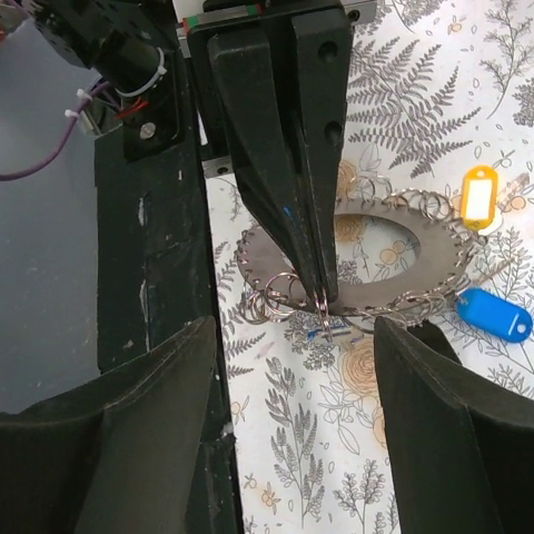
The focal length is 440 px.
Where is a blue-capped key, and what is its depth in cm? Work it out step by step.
Pixel: (483, 310)
Opposite edges: (487, 331), (501, 300)
Size in pixels = sqrt((501 - 487)^2 + (331 - 300)^2) = 34 px
True size ≈ 2.1 cm
Distance from the camera = focal length * true size / size in pixels = 440 * 2.1 / 34 = 27.2 cm
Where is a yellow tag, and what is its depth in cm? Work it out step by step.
Pixel: (481, 178)
Opposite edges: (462, 196), (495, 199)
Size in pixels = sqrt((495 - 462)^2 + (199 - 196)^2) = 33 px
True size ≈ 2.1 cm
Distance from the camera = focal length * true size / size in pixels = 440 * 2.1 / 33 = 28.0 cm
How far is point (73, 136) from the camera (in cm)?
50.2
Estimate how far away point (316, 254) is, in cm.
20.4
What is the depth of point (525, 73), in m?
0.313
